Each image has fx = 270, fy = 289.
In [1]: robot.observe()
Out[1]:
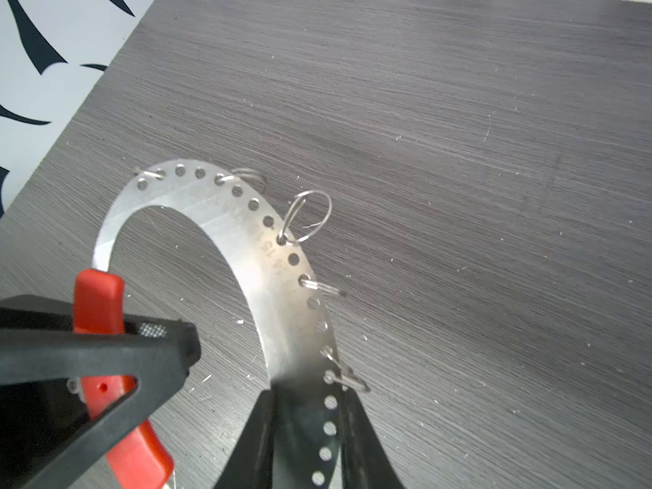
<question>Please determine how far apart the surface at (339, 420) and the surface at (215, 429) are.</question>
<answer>Roughly 21.2 centimeters</answer>
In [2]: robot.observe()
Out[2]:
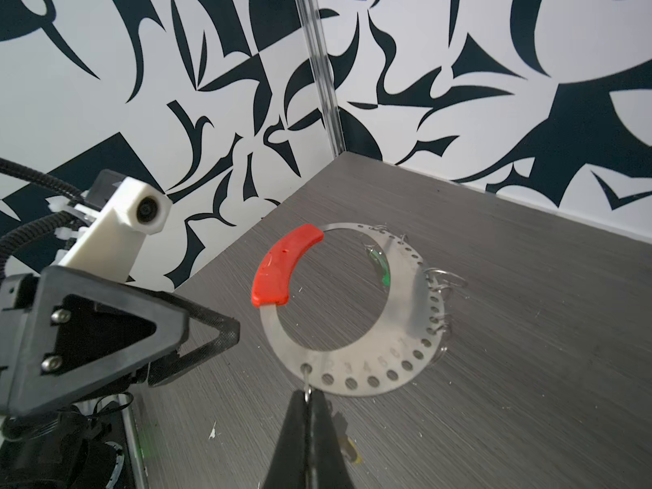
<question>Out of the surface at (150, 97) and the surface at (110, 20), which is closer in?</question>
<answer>The surface at (110, 20)</answer>
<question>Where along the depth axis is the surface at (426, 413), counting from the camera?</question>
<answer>Roughly 34.0 centimeters</answer>
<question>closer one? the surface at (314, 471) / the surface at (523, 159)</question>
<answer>The surface at (314, 471)</answer>
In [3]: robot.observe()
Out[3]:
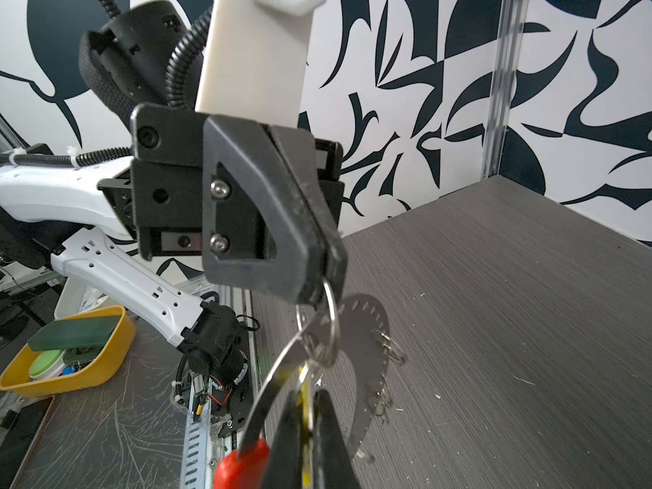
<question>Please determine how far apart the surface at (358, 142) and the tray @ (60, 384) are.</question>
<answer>Roughly 79.4 centimeters</answer>
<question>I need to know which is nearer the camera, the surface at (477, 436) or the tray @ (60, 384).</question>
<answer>The surface at (477, 436)</answer>
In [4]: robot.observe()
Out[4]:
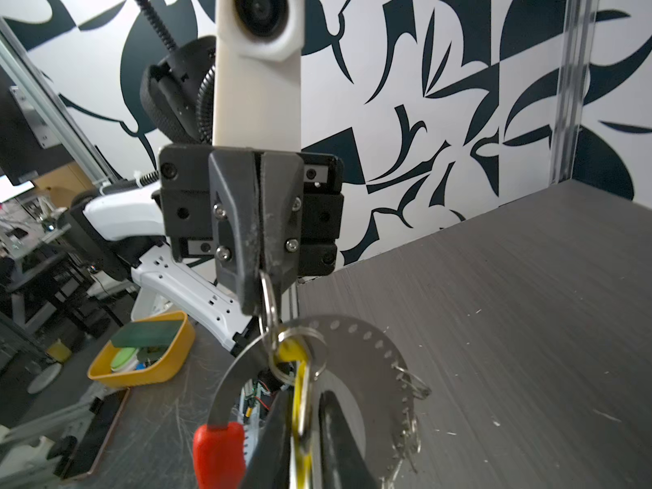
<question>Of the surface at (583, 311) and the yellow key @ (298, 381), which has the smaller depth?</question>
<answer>The yellow key @ (298, 381)</answer>
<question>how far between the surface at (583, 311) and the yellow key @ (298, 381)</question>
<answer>Roughly 54.5 centimeters</answer>
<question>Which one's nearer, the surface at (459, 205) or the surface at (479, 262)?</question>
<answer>The surface at (479, 262)</answer>
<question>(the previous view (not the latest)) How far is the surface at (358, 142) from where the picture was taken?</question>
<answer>Roughly 67.7 centimeters</answer>
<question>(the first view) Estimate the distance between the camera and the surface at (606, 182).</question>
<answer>Roughly 25.4 centimeters</answer>
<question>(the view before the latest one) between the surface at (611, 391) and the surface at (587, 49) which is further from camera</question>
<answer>The surface at (587, 49)</answer>
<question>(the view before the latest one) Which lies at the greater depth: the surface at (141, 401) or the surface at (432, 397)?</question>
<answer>The surface at (141, 401)</answer>
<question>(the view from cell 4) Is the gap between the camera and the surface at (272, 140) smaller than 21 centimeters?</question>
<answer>Yes</answer>
